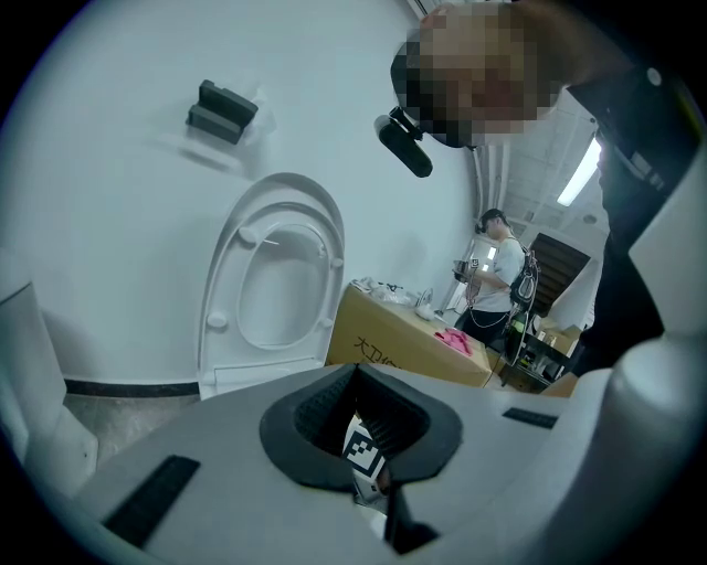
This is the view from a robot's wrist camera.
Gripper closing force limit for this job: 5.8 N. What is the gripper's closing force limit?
5.8 N
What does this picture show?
A gripper's fisheye camera view of a toilet with its lid up, a cardboard box beside it and two people to the right.
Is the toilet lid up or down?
Up
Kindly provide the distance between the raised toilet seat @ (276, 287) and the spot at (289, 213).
About 0.200 m
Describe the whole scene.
A wide-angle view past a dark gripper shows a toilet with its lid raised against a plain pale wall. To the right is a cardboard box with handwriting on its side and some items on top. One person leans in close at the upper right, and another in a white top and dark cap stands in the background.
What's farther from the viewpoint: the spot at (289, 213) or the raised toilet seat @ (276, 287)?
The raised toilet seat @ (276, 287)
